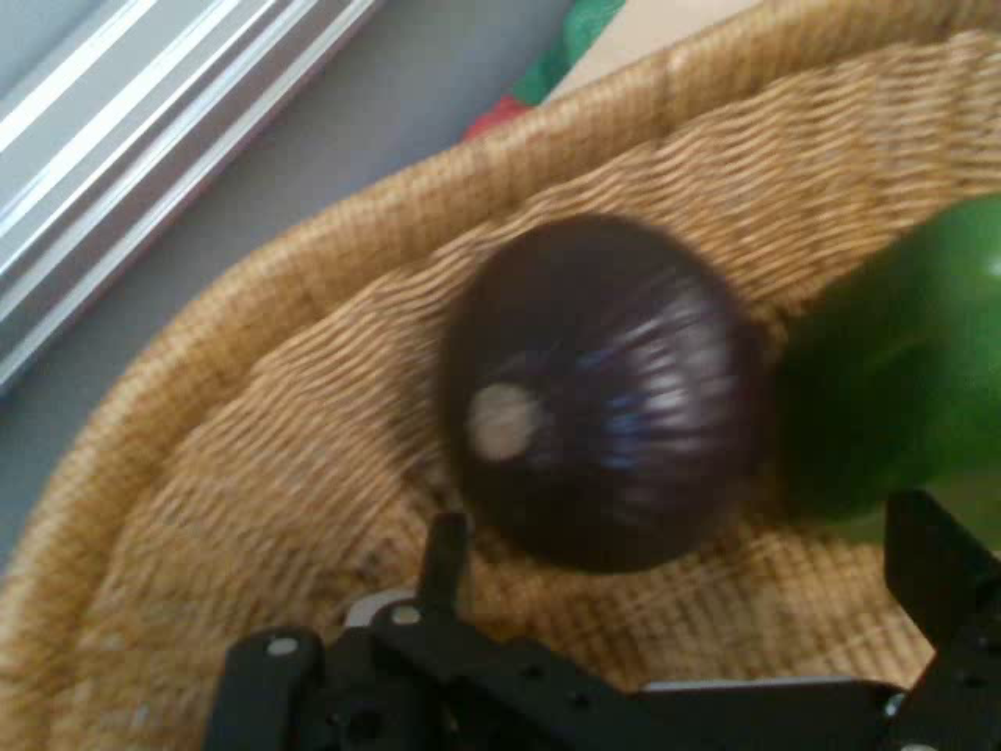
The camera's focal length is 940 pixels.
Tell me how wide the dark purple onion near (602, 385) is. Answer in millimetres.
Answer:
roughly 71 mm
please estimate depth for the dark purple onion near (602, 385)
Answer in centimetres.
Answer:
roughly 18.2 cm
